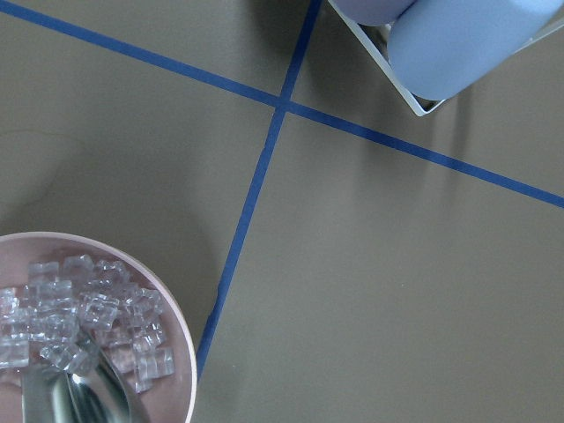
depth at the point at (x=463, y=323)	405 mm
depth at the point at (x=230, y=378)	380 mm
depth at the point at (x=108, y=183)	363 mm
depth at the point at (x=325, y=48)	382 mm
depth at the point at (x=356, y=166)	388 mm
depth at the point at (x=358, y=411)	394 mm
